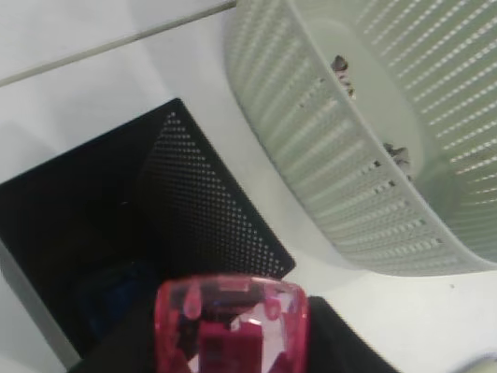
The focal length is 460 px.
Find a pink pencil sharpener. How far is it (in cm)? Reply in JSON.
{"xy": [233, 332], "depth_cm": 10.0}
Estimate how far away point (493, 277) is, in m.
0.33
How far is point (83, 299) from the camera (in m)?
0.21
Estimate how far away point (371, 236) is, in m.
0.24
